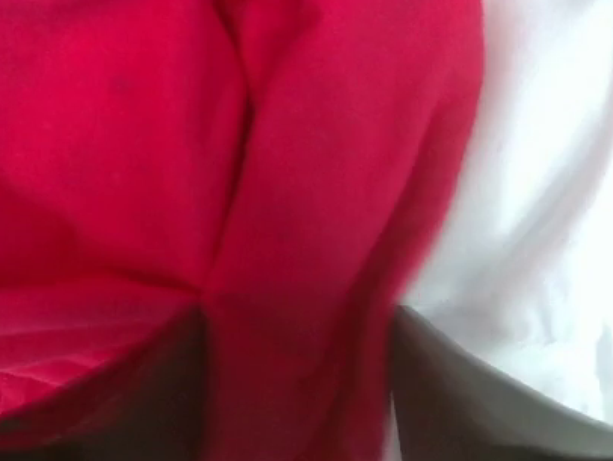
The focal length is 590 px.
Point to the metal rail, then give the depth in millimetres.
I can't find the metal rail in this picture.
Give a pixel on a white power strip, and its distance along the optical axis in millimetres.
I can't tell, because I don't see any white power strip.
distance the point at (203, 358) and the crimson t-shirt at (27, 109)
It comes to 65mm.
